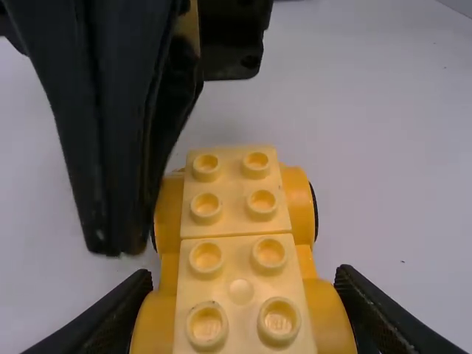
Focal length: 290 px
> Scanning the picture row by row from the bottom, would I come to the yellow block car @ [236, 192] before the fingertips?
No.
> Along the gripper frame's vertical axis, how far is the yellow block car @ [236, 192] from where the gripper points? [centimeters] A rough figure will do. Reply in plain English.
The TCP, moving up or down in gripper coordinates to center on the yellow block car @ [236, 192], needs to go 3 centimeters up.
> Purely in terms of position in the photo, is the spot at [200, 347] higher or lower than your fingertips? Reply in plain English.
In the photo, the spot at [200, 347] appears lower than the fingertips.
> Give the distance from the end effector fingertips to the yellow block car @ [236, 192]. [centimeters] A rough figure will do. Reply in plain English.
The yellow block car @ [236, 192] is 3 centimeters away.
